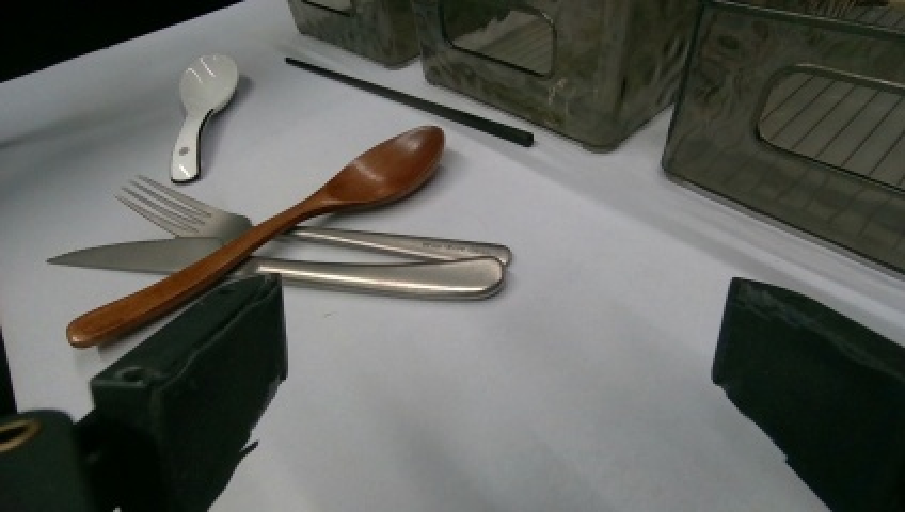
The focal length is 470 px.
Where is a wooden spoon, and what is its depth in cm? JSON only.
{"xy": [299, 214], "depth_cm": 21.3}
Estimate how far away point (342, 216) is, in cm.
22.8
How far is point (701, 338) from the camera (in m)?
0.16
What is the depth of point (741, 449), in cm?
13.1
